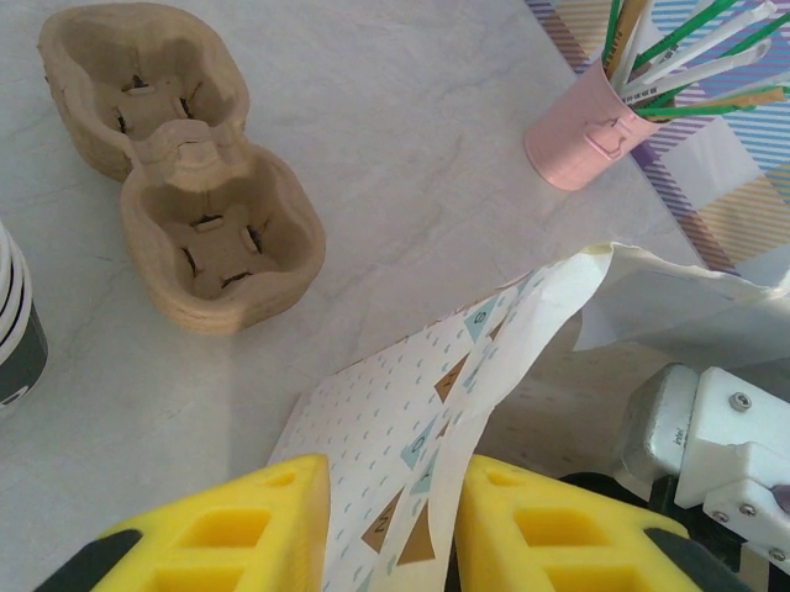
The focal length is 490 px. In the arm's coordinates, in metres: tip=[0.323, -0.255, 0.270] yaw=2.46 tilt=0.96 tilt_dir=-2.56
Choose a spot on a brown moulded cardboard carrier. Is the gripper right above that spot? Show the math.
Brown moulded cardboard carrier: pixel (226, 239)
Going straight down, the gripper lands at: (392, 481)
Error right in the image ≈ -0.030 m
Error up in the image ≈ 0.164 m
Image right, in the arm's axes = (cos(yaw), sin(yaw)) = (cos(2.46), sin(2.46)) = (-0.777, 0.630)
Image up, in the arm's axes = (-sin(yaw), cos(yaw)) = (-0.630, -0.777)
Move = error right × image right + error up × image up = -0.030 × (-0.777, 0.630) + 0.164 × (-0.630, -0.777) = (-0.080, -0.146) m
Goal = tip + move = (0.323, -0.255) + (-0.080, -0.146) = (0.243, -0.401) m
Distance to move = √((-0.080)² + (-0.146)²) = 0.166 m
Lined up (within 0.02 m)? 0.166 ≥ 0.02, so no
